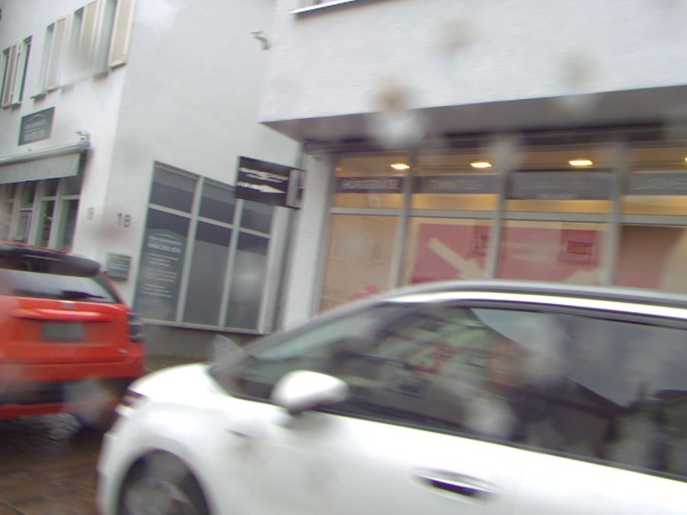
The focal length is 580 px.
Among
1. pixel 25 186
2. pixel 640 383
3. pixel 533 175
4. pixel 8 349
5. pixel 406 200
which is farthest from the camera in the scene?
pixel 25 186

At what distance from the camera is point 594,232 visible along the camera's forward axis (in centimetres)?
630

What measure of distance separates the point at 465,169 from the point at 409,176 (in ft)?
2.80

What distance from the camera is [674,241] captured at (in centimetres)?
579

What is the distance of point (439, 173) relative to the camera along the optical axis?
762 cm

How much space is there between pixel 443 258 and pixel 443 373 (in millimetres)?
3821

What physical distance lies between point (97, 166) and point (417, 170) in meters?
5.98

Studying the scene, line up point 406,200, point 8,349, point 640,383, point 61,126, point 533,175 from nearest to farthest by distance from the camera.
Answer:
point 640,383 < point 8,349 < point 533,175 < point 406,200 < point 61,126

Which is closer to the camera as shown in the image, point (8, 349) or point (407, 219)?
point (8, 349)

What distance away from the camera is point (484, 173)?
7.20m

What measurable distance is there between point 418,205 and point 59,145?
24.3 feet

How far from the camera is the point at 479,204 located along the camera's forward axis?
7192 millimetres

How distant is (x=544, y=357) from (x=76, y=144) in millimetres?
9843

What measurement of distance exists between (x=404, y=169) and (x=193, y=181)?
16.1 ft

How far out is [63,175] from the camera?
1050cm

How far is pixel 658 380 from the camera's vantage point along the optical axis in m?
1.76

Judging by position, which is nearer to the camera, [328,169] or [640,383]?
[640,383]

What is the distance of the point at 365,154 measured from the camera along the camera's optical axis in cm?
699

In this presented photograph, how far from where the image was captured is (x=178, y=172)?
10.7 metres

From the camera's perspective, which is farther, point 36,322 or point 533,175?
point 533,175

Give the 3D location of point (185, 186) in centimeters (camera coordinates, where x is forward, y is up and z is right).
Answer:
(1133, 127, -295)

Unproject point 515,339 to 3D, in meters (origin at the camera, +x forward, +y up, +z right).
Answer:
(2.02, -0.28, 0.61)

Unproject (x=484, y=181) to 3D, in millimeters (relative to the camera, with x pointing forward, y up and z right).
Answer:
(6192, 777, 1509)
